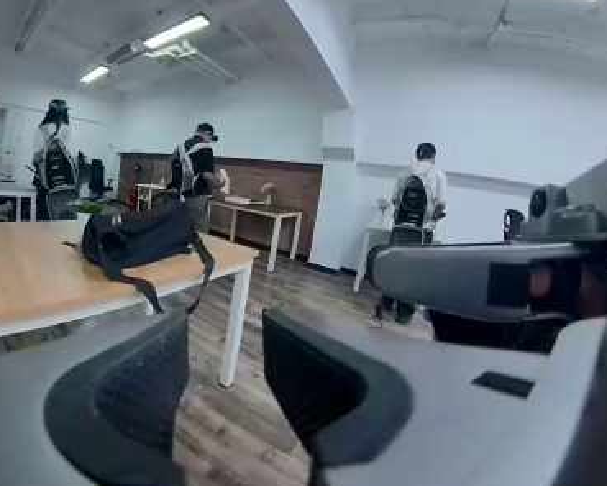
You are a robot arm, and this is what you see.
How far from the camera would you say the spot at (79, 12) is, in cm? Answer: 164.1 cm
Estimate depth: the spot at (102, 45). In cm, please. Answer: 259.1 cm
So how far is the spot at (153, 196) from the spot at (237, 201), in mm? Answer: 1985 mm
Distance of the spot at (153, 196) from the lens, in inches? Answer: 156.9 in
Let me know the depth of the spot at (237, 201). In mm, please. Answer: 3340 mm
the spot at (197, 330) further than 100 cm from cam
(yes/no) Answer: Yes
